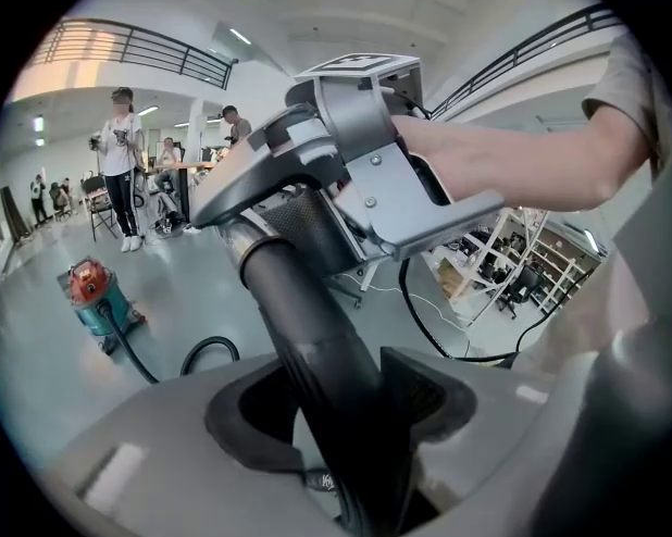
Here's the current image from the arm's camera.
<question>Depth estimate for the spot at 398,313, please. Report lengths in m. Use a full sentence.</question>
<answer>The camera's distance to the spot at 398,313 comes out to 1.31 meters.</answer>
<question>Is the spot at 361,310 out past 3 meters from the camera? True or false?</question>
<answer>False</answer>
<question>How far do you reckon the spot at 410,269 is from the spot at 206,267, in m? Use a full sentence.</question>
<answer>The distance of the spot at 410,269 from the spot at 206,267 is about 2.30 meters.</answer>
<question>What's the camera depth reading for the spot at 206,267, in m? Use a full sentence.</question>
<answer>The depth of the spot at 206,267 is 1.22 meters.</answer>
<question>Which one is closer up, the spot at 474,239 or the spot at 234,344? Use a full sentence.</question>
<answer>Of the spot at 474,239 and the spot at 234,344, the lower depth value goes to the spot at 234,344.</answer>
<question>distance camera the spot at 410,269
Report lengths in m. Use a full sentence.</question>
<answer>The spot at 410,269 has a depth from the camera of 2.09 meters.</answer>
<question>distance between the spot at 398,313 and the spot at 338,282, in m? Use a full sentence.</question>
<answer>The distance from the spot at 398,313 to the spot at 338,282 is 0.60 meters.</answer>
